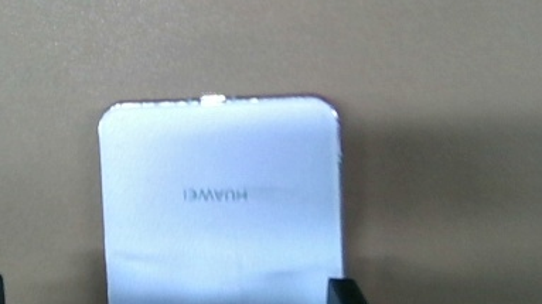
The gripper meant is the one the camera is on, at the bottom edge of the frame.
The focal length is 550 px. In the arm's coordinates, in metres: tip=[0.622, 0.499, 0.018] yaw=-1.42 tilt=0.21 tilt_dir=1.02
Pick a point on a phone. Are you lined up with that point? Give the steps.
Phone: pixel (221, 232)
Spot straight below the gripper: (173, 288)
Offset right in the picture ~ 0.015 m
Offset up in the picture ~ 0.017 m
Picture right, in the arm's axes = (cos(yaw), sin(yaw)) = (cos(-1.42), sin(-1.42)) = (0.150, -0.989)
Picture up, in the arm's axes = (-sin(yaw), cos(yaw)) = (0.989, 0.150)
Move = offset right * picture right + offset up * picture up = 0.015 * (0.150, -0.989) + 0.017 * (0.989, 0.150) = (0.019, -0.012) m
New position = tip + move = (0.622, 0.499) + (0.019, -0.012) = (0.641, 0.487) m
Length of the move = sqrt(0.019**2 + (-0.012)**2) = 0.022 m
Lined up (within 0.02 m)? 0.022 >= 0.02, so no
